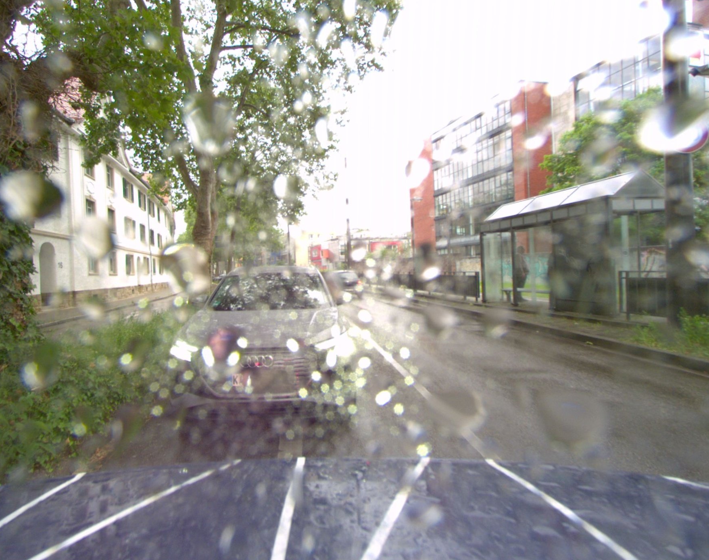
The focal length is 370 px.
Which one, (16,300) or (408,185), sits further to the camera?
(408,185)

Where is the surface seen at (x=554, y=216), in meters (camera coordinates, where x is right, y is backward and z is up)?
(4.73, -9.74, 1.55)

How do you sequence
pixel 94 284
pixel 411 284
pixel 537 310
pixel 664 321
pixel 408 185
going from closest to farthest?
1. pixel 664 321
2. pixel 537 310
3. pixel 411 284
4. pixel 94 284
5. pixel 408 185

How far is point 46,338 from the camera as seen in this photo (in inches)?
122

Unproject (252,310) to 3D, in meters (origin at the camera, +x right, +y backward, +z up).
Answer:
(-1.59, -5.42, -0.47)

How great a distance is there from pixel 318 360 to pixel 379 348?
470 centimetres

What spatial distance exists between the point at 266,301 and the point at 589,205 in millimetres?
7328

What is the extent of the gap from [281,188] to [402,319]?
10.2 metres

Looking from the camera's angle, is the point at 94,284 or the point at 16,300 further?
the point at 94,284

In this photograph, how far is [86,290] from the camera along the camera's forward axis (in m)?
19.0

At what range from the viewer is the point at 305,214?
860 inches

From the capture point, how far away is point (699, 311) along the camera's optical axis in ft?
23.3

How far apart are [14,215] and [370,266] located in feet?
157

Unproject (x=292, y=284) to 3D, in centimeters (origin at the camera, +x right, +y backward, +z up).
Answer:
(-87, -485, -6)

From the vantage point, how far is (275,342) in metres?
3.33

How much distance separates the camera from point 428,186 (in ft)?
160

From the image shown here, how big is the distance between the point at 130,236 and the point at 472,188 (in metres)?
34.6

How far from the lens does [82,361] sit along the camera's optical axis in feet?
18.9

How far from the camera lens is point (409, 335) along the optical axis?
916 centimetres

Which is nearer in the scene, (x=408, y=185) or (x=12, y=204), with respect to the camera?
(x=12, y=204)

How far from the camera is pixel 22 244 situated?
320 centimetres

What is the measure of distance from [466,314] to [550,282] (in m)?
2.57

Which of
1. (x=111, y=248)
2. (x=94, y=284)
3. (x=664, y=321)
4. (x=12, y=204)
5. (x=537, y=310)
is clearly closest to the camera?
(x=12, y=204)
